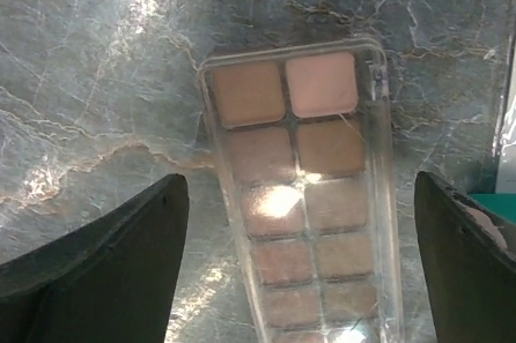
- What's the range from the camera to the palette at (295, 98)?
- 148mm
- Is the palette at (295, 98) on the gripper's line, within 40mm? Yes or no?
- Yes
